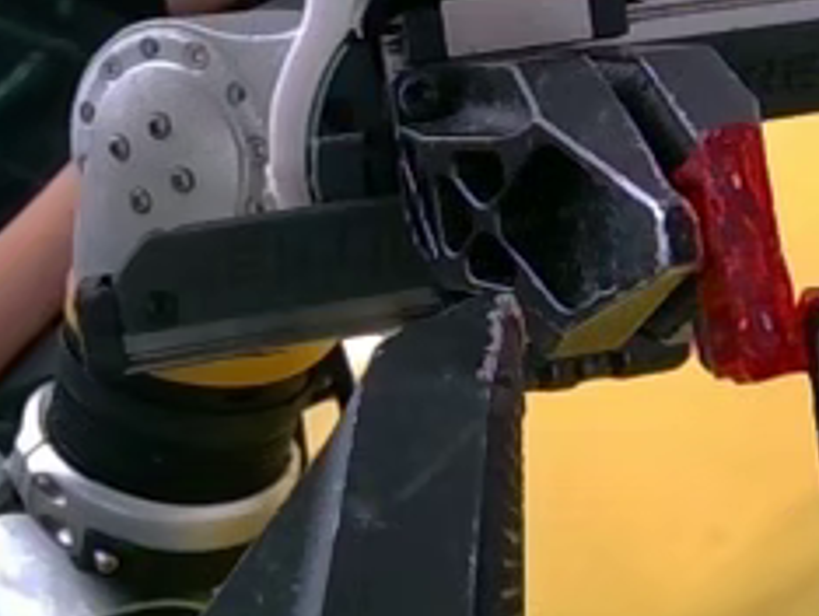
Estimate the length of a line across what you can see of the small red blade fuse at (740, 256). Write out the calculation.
Physical size ≈ 2.0 cm
Edges: (722, 128), (758, 381)
Size in pixels = √((758 - 722)² + (381 - 128)²) = 256 px
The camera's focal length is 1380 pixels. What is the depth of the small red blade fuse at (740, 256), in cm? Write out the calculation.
Depth = focal length × physical size / size in pixels = 1380 × 2.0 / 256 = 10.8 cm
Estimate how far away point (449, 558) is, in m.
0.07
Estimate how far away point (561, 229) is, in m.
0.13
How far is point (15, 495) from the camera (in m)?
0.33
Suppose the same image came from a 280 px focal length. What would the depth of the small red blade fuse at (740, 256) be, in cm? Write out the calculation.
Depth = focal length × physical size / size in pixels = 280 × 2.0 / 256 = 2.2 cm
